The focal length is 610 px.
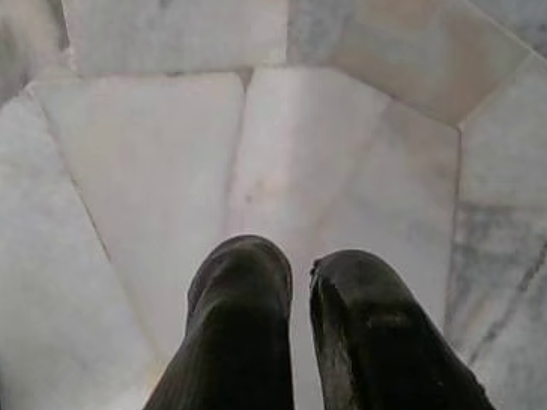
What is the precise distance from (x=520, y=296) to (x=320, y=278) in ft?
1.995

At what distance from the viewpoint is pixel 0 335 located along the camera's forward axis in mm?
648

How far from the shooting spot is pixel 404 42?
0.667 meters

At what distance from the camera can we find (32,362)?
64.5cm

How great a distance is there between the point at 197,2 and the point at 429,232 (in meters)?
0.356

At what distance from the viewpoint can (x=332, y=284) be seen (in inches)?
3.34

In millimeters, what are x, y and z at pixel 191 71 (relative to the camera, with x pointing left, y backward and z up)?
(90, -670, 146)

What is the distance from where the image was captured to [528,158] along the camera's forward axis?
65.1 cm

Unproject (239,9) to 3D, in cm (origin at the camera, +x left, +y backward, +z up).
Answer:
(3.8, -67.6, 21.4)

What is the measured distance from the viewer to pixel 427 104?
66.0cm

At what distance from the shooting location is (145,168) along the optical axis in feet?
2.169

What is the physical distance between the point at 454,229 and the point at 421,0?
0.825 feet

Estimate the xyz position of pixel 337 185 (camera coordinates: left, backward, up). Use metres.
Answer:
(-0.068, -0.655, 0.021)

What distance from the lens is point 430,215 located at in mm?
649

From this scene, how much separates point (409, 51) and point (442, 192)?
0.517 ft

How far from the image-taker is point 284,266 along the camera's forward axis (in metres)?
0.097

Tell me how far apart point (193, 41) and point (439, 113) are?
0.917 ft

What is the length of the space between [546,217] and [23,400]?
0.593 meters
